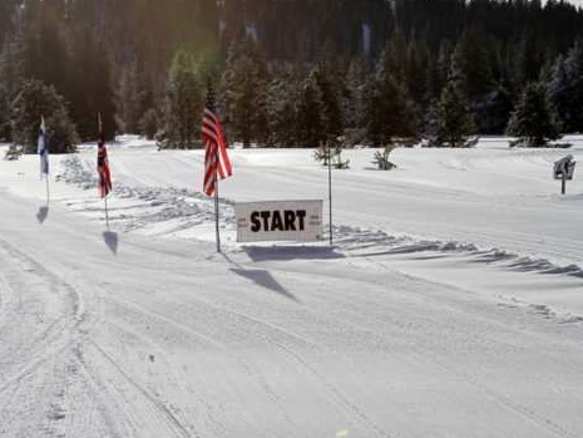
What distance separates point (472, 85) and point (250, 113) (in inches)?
1105

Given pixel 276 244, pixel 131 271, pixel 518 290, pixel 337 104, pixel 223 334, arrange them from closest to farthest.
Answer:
pixel 223 334
pixel 518 290
pixel 131 271
pixel 276 244
pixel 337 104

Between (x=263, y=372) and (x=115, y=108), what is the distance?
74.2 m

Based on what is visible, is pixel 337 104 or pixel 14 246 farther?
pixel 337 104

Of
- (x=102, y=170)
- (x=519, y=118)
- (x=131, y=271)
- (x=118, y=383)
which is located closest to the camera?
(x=118, y=383)

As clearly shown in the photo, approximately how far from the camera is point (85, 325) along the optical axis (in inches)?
327

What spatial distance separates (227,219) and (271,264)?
5.21 m

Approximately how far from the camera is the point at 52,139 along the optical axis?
50232mm

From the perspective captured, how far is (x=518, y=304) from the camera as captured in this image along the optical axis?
889 centimetres

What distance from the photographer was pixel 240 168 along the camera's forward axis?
109ft

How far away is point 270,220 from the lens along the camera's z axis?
13339 millimetres

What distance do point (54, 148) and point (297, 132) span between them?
19486 millimetres

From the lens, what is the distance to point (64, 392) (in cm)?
613

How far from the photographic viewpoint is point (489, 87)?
7276 centimetres

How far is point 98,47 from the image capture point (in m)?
77.3

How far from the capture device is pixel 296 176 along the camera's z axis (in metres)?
29.5

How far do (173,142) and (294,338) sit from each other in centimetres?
5817

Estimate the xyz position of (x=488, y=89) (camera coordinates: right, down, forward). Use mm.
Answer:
(21429, -14087, 73071)

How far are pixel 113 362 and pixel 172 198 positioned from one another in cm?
1460

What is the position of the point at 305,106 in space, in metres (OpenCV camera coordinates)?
(1.13, -9.30, 54.56)

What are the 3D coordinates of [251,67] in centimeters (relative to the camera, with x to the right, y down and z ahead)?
(-365, -1381, 5998)

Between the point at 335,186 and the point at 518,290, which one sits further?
the point at 335,186
